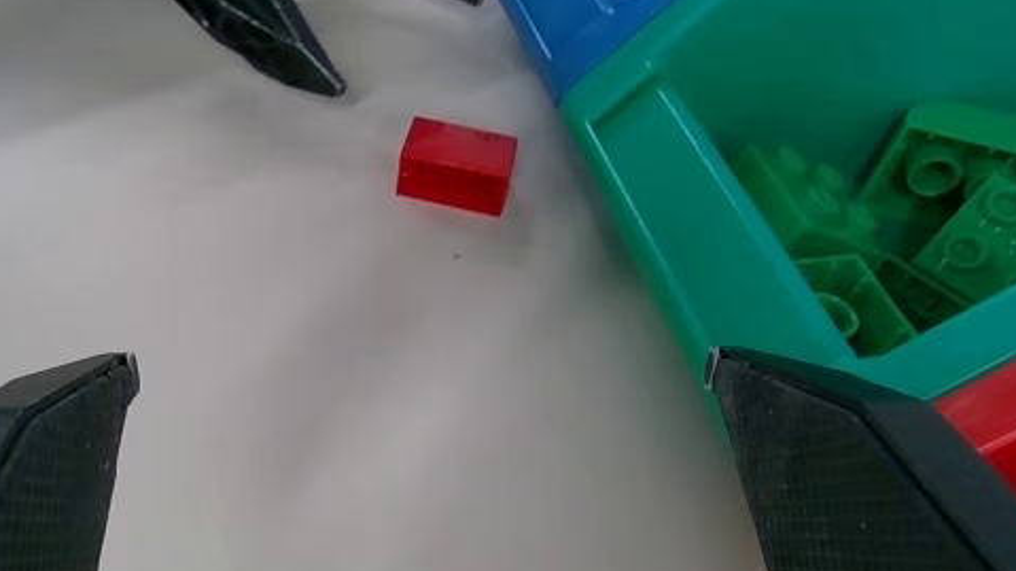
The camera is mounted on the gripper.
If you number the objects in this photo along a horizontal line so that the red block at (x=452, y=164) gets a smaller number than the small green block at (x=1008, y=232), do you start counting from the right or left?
left
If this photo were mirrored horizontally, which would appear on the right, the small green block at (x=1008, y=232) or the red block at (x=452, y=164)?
the red block
